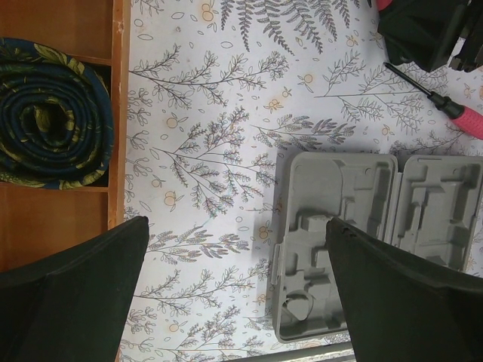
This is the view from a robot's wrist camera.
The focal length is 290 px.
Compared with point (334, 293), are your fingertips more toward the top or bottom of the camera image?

top

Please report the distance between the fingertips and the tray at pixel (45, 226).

0.182 metres

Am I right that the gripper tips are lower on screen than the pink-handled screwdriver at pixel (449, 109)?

yes

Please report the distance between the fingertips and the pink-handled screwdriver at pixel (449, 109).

0.300 metres

